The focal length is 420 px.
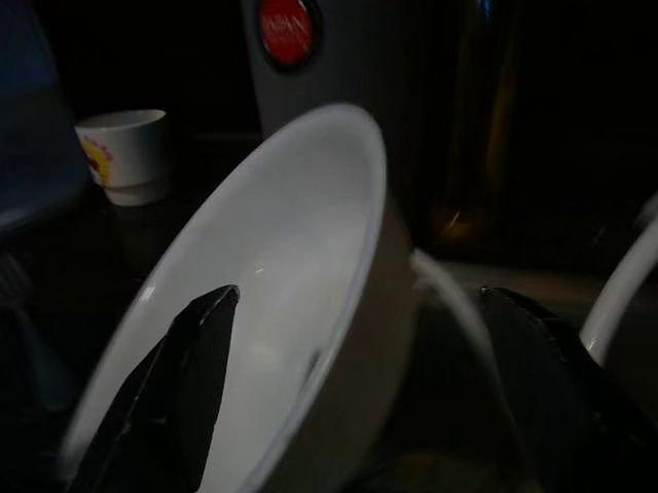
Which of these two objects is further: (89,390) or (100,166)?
(100,166)

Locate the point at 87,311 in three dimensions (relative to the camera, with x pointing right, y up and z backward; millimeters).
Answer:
(-155, -48, -266)

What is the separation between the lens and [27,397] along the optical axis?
0.202 metres

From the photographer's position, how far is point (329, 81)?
22.5 cm

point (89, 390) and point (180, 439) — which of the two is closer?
point (180, 439)

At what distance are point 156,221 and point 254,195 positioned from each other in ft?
0.737

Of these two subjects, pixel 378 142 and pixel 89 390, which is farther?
pixel 89 390

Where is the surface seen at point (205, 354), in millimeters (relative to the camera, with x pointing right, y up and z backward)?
(-25, -23, -83)

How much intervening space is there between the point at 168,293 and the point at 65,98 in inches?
13.71

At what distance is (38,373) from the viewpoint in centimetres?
21.8

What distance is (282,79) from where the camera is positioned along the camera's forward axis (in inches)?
9.09

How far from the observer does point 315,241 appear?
0.199 meters

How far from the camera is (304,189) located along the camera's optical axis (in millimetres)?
197

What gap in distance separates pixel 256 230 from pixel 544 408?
160 mm

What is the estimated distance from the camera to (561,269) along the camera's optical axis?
28.8 cm

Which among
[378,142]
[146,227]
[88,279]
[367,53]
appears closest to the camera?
[378,142]

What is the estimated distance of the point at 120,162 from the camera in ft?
1.282

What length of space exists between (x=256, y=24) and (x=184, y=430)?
21.6 centimetres

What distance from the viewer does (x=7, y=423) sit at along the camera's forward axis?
18.8 centimetres

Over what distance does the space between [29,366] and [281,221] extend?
159mm

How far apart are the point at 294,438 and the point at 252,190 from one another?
0.472 feet

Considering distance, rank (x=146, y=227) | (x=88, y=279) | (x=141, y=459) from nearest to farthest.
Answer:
1. (x=141, y=459)
2. (x=88, y=279)
3. (x=146, y=227)

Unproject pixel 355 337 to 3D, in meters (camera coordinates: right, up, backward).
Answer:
(0.006, -0.023, -0.097)
